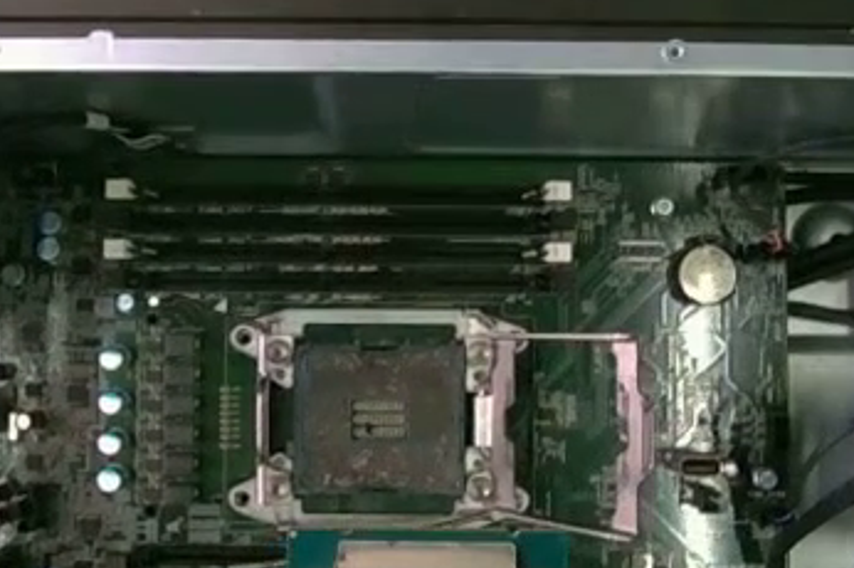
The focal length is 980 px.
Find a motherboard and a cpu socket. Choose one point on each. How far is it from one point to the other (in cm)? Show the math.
Motherboard: at (220, 359), depth ~ 34.1 cm
Cpu socket: at (381, 403), depth ~ 33.8 cm
Offset across the image ~ 5.8 cm
Depth offset = 34.1 - 33.8 = 0.3 cm
Distance = sqrt(offset across the image**2 + depth offset**2) = sqrt(5.8**2 + 0.3**2) = 5.8 cm
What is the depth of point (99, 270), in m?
0.342
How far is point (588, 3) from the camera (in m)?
0.194
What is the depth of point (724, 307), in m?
0.342
